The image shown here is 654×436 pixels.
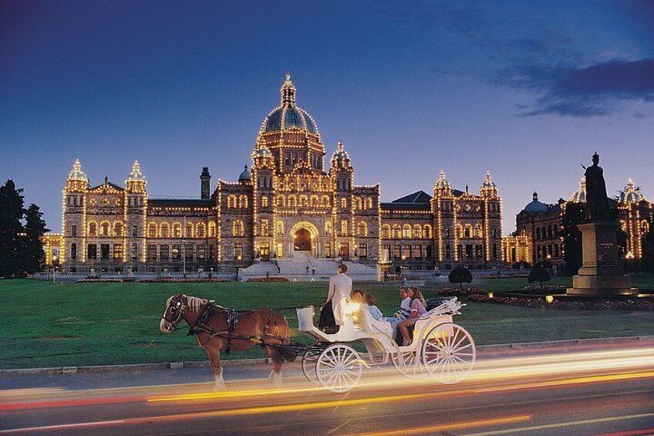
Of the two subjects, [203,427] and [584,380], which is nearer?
[203,427]

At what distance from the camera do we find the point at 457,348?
13.2 m

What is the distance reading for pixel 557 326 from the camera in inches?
904

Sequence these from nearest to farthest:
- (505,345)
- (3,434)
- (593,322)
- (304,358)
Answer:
1. (3,434)
2. (304,358)
3. (505,345)
4. (593,322)

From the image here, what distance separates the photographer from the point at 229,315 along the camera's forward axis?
1219cm

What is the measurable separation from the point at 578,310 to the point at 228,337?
2247 centimetres

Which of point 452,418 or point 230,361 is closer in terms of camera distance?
point 452,418

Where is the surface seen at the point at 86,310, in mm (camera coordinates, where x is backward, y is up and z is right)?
(-30156, -4499, -11680)

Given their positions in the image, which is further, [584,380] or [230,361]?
[230,361]

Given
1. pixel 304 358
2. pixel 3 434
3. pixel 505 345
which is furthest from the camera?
pixel 505 345

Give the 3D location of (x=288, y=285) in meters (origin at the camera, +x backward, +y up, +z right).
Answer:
(-58.88, -6.37, -3.70)

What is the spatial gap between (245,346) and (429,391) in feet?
12.1

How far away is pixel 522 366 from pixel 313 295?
27569 millimetres

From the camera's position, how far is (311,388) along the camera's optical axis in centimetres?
1222

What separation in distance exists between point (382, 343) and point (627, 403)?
4502mm

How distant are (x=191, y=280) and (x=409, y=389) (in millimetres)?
60569

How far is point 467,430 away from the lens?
29.8 ft

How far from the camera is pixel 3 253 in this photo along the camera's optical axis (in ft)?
246

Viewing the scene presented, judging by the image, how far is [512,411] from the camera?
10.3 meters

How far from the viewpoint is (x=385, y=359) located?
12633 mm

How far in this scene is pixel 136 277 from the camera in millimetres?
75125

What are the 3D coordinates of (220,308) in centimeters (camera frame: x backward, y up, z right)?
(-1240, -180, -214)

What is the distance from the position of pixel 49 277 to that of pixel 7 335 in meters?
57.8
